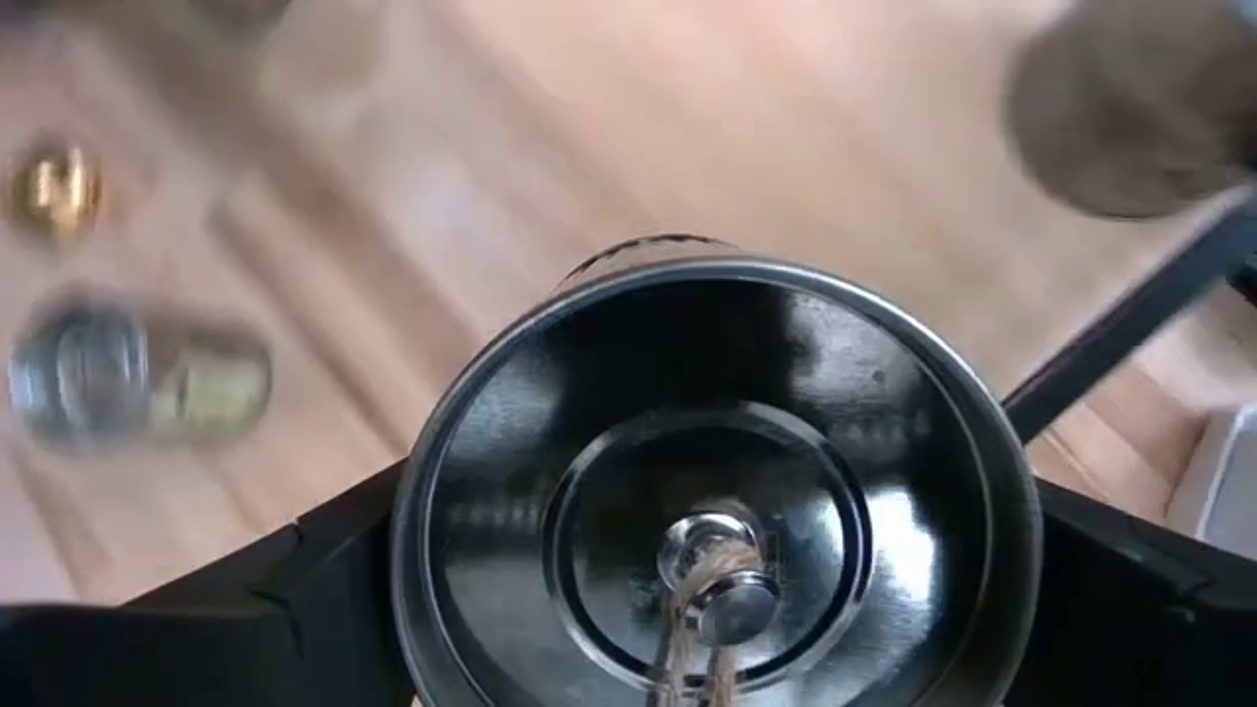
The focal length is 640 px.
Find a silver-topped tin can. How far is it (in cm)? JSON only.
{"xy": [717, 489], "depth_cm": 8.3}
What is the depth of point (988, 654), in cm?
8.5
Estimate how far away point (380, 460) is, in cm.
38.7
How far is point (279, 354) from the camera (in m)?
0.40
